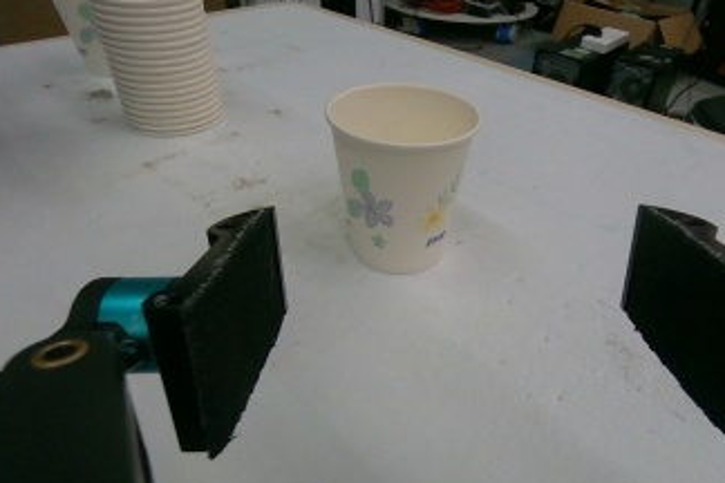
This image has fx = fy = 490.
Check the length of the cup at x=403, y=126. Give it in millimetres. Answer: 99 mm.
